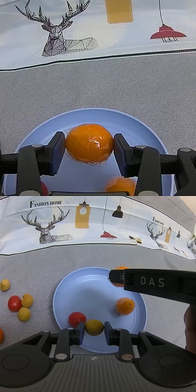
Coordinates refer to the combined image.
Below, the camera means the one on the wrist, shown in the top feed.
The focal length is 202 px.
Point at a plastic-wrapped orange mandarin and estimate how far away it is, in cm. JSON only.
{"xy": [89, 143], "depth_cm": 13.1}
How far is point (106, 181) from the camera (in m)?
0.222
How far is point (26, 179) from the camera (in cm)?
6.7
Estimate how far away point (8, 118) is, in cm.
31.9
